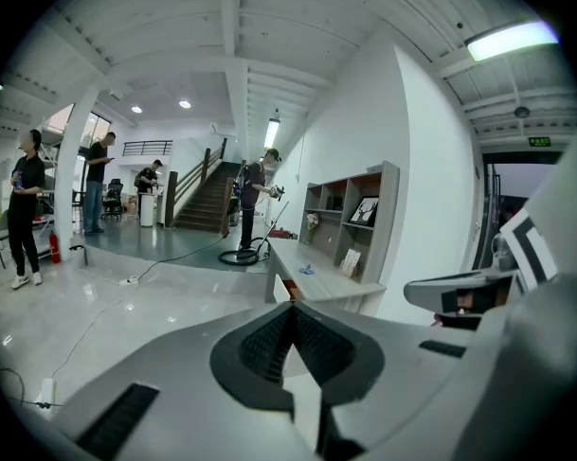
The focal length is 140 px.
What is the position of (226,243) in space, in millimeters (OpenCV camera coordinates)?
(-1072, 231, 2373)

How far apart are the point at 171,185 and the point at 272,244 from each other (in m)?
3.137

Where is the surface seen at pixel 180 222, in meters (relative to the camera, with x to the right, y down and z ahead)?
(-2.543, -0.183, 2.907)

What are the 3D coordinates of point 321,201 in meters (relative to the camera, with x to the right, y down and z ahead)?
(0.261, -0.232, 1.098)

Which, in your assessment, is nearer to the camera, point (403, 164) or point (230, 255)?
point (403, 164)

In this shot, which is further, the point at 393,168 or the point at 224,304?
the point at 224,304

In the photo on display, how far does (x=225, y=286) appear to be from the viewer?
1.454 meters

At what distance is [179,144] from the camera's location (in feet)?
8.618

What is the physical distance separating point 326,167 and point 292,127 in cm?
201.4

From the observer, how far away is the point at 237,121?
2380mm

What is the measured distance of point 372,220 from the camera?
68.4cm

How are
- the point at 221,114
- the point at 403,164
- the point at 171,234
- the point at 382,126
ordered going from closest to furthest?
the point at 403,164, the point at 382,126, the point at 171,234, the point at 221,114

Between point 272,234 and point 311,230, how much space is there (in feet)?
2.648

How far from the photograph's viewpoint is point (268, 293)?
4.673 feet

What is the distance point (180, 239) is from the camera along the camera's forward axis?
211.2 cm

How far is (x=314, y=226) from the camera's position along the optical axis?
1.312m

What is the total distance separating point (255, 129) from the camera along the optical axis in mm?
2894

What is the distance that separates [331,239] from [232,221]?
11.218 ft

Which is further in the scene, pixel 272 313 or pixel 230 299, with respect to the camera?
pixel 230 299

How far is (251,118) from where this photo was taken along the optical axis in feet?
8.228

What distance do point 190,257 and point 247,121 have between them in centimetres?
283.8

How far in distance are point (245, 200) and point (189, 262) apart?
1.101 m

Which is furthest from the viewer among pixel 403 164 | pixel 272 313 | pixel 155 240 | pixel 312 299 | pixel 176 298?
pixel 155 240
